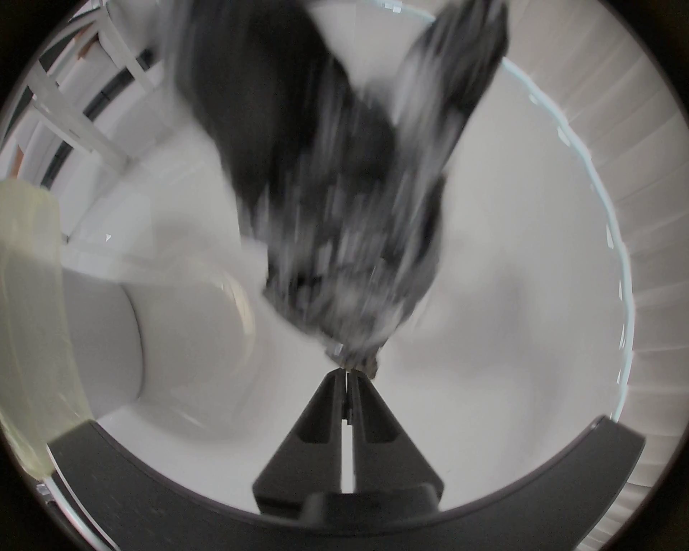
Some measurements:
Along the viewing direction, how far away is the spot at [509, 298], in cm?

18.9

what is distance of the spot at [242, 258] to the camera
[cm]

18.4

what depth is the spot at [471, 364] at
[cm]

17.9

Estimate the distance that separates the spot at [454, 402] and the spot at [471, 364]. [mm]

49

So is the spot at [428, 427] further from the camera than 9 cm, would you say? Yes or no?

yes

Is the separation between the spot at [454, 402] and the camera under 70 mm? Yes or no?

no

